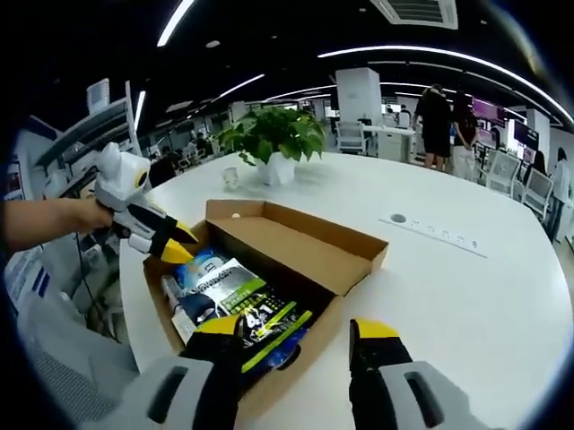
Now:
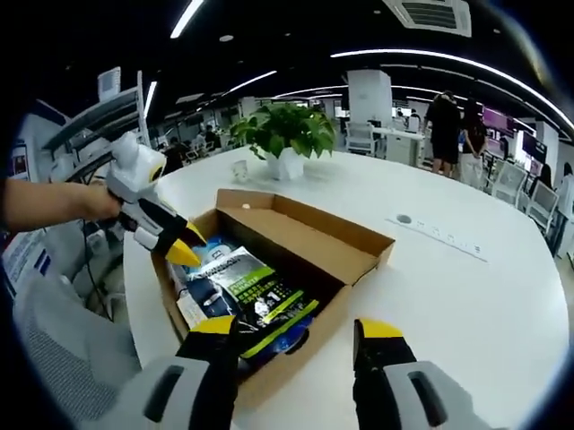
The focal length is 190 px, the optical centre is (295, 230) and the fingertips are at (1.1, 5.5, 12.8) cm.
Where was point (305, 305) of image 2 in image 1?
[298, 317]
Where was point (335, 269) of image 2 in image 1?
[327, 279]
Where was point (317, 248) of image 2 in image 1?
[309, 256]
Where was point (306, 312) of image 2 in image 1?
[299, 324]
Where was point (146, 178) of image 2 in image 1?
[132, 185]
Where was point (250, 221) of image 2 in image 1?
[240, 232]
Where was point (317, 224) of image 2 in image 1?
[309, 230]
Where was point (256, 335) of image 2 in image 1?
[251, 349]
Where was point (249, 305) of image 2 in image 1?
[243, 318]
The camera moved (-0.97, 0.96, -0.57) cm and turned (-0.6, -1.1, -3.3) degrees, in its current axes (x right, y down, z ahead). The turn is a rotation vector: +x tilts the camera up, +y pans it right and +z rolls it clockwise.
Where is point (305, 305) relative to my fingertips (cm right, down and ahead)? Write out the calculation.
In image 1: (298, 317)
Lens distortion: too large to triangulate
Depth ≈ 20.0 cm
Right of the camera ≈ 1.2 cm
Down from the camera ≈ 8.5 cm
Offset = (right, down, depth) − fingertips = (1.2, 8.5, 20.0) − (1.1, 5.5, 12.8) = (0.1, 3.0, 7.2) cm
Is that point where the fingertips would close? no
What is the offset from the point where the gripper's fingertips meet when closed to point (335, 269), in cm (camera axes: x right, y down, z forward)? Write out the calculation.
In image 1: (327, 279)
Lens distortion: small
Corrected for the turn = (327, 279) rotated by (0.6, 1.1, 3.3) degrees = (328, 279)
Parallax in y = 279 − 269 = 10 px
Pixels from centre = 279 − 230 = 49 px
Depth = (focal length × move down − pixels from centre × move ahead) ÷ parallax = (190 × 0.96 − 49 × (-0.57)) ÷ 10 = (182.4 − (-27.93)) ÷ 10 = 210.33 ÷ 10 = 21.0 cm
Right of the camera ≈ 4.7 cm
Down from the camera ≈ 4.5 cm
Offset = (right, down, depth) − fingertips = (4.7, 4.5, 21.0) − (1.1, 5.5, 12.8) = (3.6, -1.0, 8.2) cm
Is that point where the fingertips would close? no
